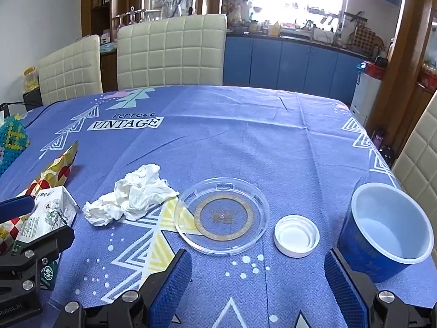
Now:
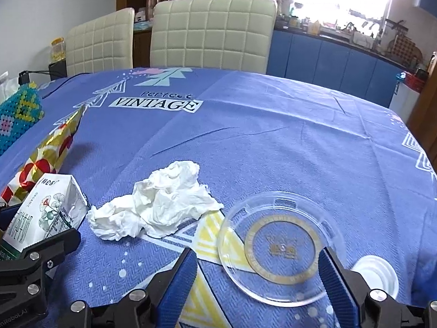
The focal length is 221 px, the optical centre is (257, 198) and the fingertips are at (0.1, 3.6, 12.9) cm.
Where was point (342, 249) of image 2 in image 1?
[268, 213]
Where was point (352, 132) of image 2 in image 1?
[290, 125]
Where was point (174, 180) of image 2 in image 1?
[142, 178]
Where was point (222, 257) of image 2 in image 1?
[179, 227]
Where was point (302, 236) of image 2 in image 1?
[237, 207]
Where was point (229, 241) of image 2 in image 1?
[183, 216]
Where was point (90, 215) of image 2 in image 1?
[85, 208]
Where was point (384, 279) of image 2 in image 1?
[309, 233]
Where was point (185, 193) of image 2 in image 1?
[150, 186]
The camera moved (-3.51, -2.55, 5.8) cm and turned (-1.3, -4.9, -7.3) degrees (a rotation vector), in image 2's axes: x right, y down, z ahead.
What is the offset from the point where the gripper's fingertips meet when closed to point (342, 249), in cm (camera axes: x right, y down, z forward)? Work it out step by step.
Same point in image 1: (268, 213)
Lens distortion: too large to triangulate
Estimated depth: about 15.6 cm
Right of the camera: about 6.5 cm
Down from the camera: about 3.9 cm
From the fingertips = (right, down, depth) - fingertips = (6.5, 3.9, 15.6) - (0.1, 3.6, 12.9) = (6.4, 0.3, 2.7) cm
Is that point where the fingertips would close? no
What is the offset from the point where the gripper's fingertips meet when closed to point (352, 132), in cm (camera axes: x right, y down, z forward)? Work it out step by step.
Same point in image 1: (290, 125)
Lens distortion: too large to triangulate
Estimated depth: about 28.4 cm
Right of the camera: about 13.5 cm
Down from the camera: about -9.4 cm
From the fingertips = (right, down, depth) - fingertips = (13.5, -9.4, 28.4) - (0.1, 3.6, 12.9) = (13.4, -13.0, 15.5) cm
Is that point where the fingertips would close? no
